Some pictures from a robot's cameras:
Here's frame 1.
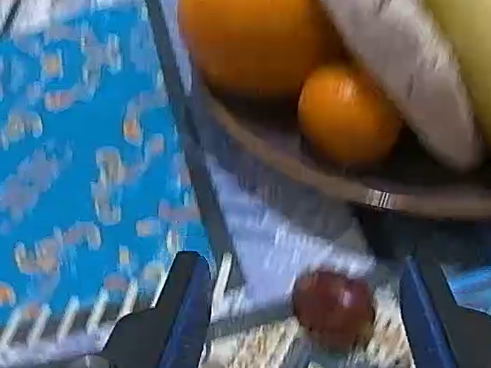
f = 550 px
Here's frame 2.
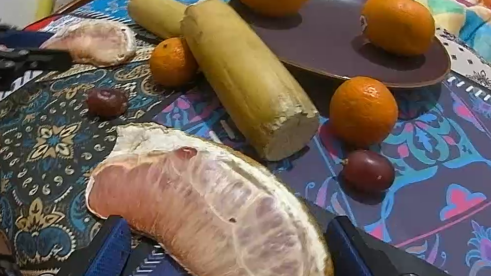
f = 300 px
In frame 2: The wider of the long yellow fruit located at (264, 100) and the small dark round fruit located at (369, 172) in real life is the long yellow fruit.
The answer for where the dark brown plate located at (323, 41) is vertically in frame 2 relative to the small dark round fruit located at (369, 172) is up.
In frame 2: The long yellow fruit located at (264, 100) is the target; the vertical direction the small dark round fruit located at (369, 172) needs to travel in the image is up.
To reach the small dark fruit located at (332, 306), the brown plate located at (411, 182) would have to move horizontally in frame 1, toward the left.
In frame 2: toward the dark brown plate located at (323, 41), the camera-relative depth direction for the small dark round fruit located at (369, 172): farther
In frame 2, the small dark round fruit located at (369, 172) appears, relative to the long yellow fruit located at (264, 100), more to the right.
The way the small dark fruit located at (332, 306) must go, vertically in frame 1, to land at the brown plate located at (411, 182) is up.
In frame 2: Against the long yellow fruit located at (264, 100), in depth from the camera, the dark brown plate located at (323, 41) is farther.
